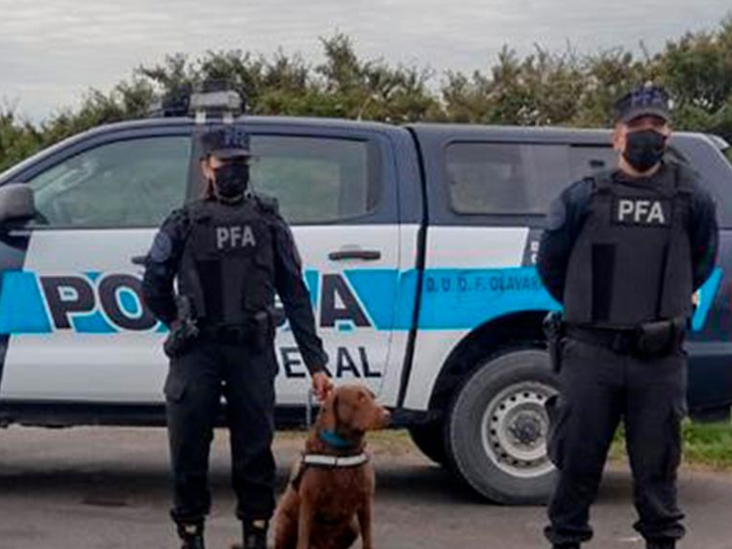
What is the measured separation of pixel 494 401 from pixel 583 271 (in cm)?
192

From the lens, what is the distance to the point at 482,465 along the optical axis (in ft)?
25.9

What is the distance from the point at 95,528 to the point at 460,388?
1.91 meters

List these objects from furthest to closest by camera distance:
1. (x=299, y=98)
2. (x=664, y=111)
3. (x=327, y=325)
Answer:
(x=299, y=98) → (x=327, y=325) → (x=664, y=111)

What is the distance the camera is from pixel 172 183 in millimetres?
7854

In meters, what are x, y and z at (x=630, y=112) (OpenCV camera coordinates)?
(0.96, -0.59, 6.00)

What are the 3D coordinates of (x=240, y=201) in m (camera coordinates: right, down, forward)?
(-0.49, -0.28, 6.25)

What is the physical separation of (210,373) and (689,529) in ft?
8.67

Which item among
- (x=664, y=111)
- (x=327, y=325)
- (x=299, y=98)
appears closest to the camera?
(x=664, y=111)

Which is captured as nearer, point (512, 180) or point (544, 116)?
point (512, 180)

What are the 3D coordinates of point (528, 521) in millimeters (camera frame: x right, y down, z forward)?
(761, 1161, 7632)

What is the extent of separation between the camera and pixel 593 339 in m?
6.14

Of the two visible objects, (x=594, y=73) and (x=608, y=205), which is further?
(x=594, y=73)

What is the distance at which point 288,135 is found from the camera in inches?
316

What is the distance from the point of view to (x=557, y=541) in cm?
622

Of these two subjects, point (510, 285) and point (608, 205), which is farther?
point (510, 285)

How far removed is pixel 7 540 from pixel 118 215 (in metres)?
1.72

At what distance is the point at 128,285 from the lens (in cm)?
763

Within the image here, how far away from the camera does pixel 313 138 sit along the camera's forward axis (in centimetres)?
803

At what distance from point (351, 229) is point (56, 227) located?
1423mm

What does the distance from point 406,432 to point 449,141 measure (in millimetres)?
2438

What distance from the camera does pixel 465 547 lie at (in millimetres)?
7068

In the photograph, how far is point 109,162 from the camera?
7823 millimetres
